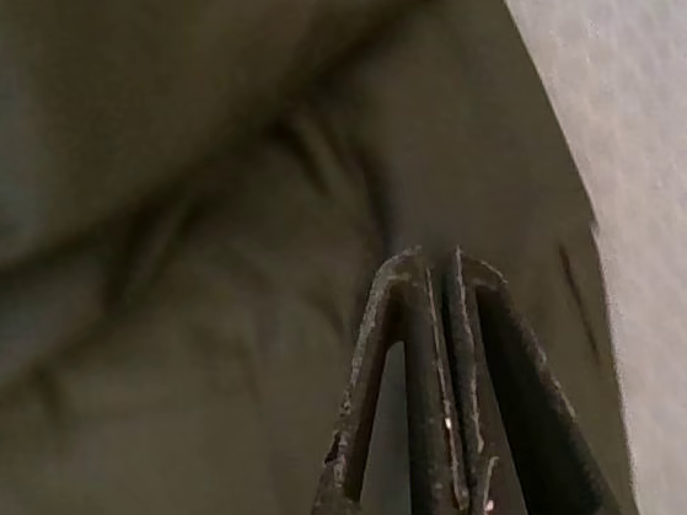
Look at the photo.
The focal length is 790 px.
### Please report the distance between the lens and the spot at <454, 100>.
15.3 centimetres

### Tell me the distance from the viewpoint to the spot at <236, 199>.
15.6 centimetres

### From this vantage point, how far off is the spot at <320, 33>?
14.6 centimetres

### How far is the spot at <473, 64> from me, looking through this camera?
15.5 centimetres

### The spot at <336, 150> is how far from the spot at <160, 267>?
4.1 centimetres

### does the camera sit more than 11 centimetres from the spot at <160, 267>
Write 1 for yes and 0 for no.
1

